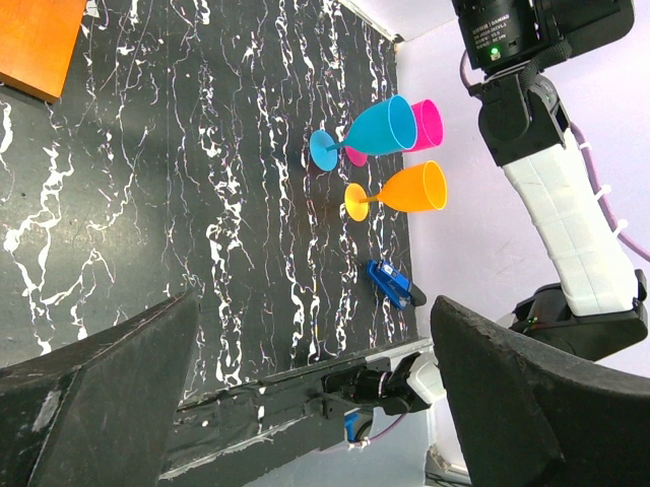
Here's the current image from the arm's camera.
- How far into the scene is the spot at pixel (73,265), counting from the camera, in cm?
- Roughly 39.8 centimeters from the viewpoint.
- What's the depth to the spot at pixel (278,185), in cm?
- 62.4 centimeters.
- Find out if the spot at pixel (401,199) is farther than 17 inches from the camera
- yes
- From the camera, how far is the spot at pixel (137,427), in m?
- Its depth is about 0.099 meters.
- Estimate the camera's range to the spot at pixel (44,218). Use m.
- Around 0.383 meters.
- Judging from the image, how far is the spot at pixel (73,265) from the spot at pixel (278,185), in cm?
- Best guess: 31.5 centimeters.
